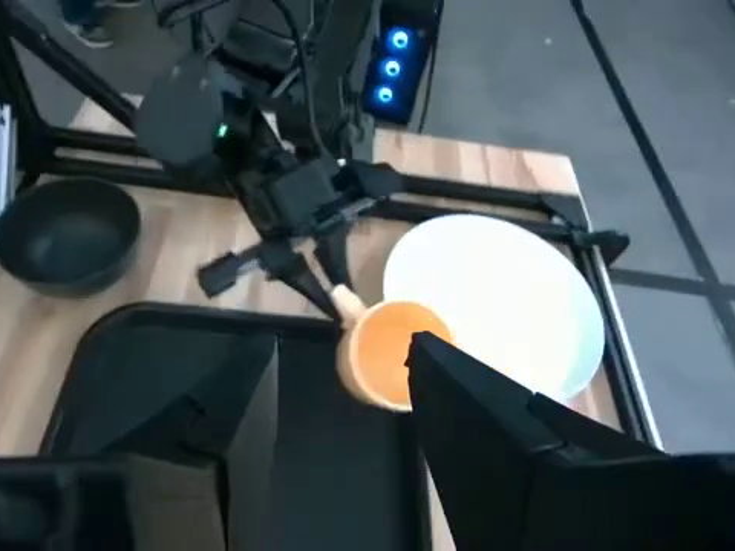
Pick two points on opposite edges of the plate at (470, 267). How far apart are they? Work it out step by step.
Actual span ≈ 25.5 cm
Edge pixels: (408, 233), (599, 358)
Apparent span = √((599 − 408)² + (358 − 233)²) = 228 px
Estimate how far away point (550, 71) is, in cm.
249.2
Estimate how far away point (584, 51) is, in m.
2.631
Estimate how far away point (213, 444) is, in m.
0.060
